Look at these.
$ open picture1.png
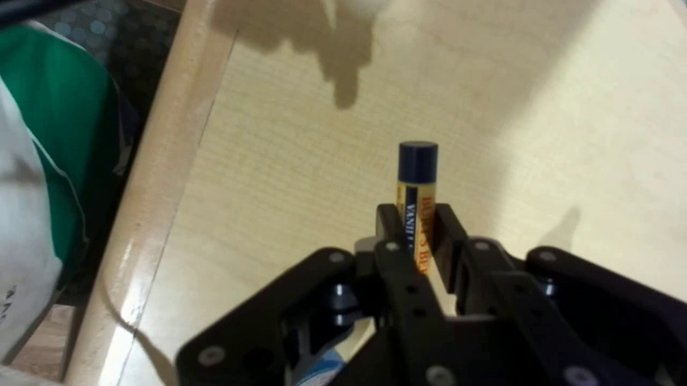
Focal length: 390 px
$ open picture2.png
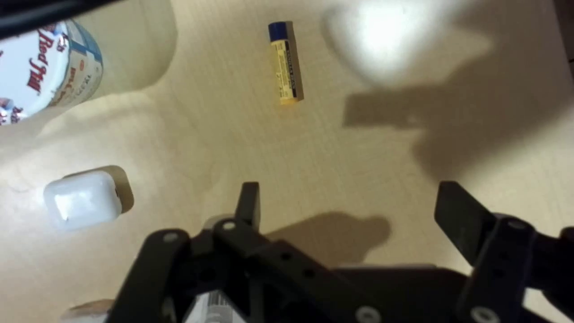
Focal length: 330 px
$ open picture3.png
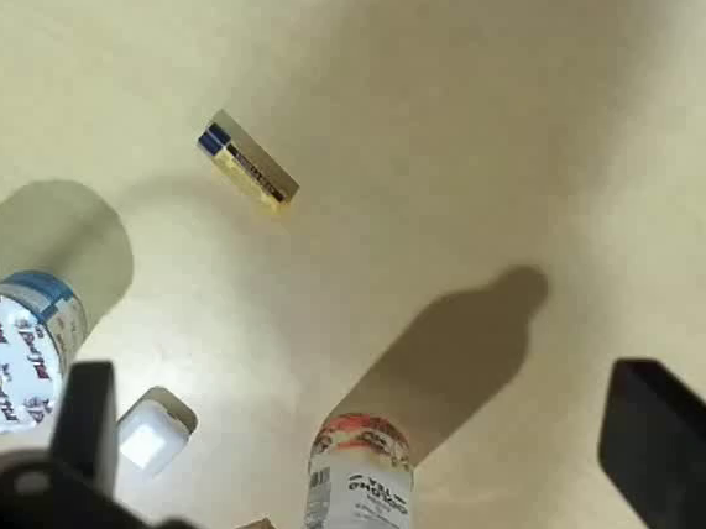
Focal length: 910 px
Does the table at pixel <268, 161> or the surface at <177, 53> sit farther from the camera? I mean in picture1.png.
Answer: the table at pixel <268, 161>
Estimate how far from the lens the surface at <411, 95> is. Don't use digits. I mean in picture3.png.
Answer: fifty-four centimetres
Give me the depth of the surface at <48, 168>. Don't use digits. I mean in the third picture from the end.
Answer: twenty-eight centimetres
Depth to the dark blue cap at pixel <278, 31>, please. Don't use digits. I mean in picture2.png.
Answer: twenty-seven centimetres
